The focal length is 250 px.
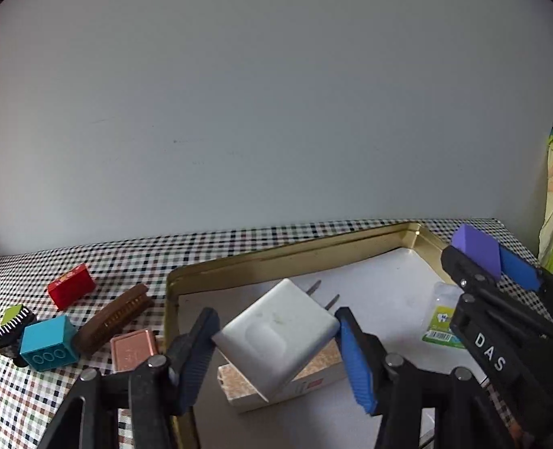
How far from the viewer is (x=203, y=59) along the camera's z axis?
0.797 feet

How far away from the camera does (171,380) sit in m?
0.065

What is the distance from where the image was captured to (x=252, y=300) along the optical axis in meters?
0.235

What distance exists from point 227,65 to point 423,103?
28.0 cm

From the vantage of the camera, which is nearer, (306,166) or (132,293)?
(132,293)

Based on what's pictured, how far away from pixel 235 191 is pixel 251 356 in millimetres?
270

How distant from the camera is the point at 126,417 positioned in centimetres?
12.2

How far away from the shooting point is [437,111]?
0.299m

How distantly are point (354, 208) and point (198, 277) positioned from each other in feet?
0.857

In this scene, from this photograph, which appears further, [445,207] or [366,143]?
[445,207]

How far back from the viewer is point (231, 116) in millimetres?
286

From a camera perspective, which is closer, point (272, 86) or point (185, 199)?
point (272, 86)

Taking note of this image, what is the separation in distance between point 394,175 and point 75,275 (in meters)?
0.474

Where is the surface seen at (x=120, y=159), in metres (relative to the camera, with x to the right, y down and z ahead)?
(-0.216, -0.096, 0.288)

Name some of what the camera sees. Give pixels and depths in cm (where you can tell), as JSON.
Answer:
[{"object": "cork-topped box", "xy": [243, 381]}, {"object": "white plug adapter", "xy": [279, 337], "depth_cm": 10.0}, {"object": "checkered worktop", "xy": [9, 397]}, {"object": "gold tray", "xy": [283, 256], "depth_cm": 24.8}]

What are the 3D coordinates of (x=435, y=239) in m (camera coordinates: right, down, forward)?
(0.194, 0.014, 0.257)

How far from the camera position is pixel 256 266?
241 mm

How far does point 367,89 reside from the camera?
0.282 metres
